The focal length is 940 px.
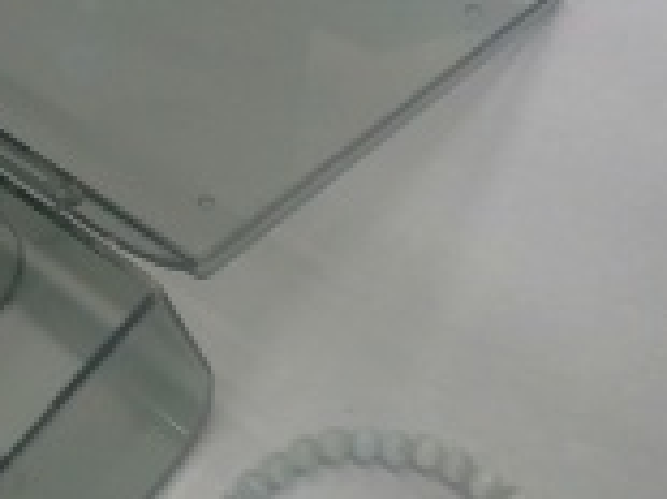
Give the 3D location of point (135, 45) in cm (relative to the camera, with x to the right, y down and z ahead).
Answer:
(-5.4, -5.6, 24.8)

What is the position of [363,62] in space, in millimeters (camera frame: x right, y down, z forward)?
(7, -46, 230)

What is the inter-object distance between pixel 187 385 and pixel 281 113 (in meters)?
0.072

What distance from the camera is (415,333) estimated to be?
7.42 inches

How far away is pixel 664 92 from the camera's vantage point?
20.9cm

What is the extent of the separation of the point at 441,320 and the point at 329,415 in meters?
0.029

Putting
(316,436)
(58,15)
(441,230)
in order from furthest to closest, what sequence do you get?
(58,15) > (441,230) > (316,436)

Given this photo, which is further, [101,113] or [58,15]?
[58,15]

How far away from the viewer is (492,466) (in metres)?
0.172

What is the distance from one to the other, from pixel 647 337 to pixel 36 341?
0.124 metres

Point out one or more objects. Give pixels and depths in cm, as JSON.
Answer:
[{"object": "lid", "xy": [152, 32], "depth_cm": 25.0}]

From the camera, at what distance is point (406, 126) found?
0.217 metres

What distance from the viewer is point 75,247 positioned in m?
0.214

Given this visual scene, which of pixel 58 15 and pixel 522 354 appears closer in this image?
pixel 522 354

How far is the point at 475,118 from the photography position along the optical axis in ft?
0.703

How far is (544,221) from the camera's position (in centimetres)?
19.7

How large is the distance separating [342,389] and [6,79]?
0.136m

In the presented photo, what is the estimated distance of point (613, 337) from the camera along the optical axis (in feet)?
0.595
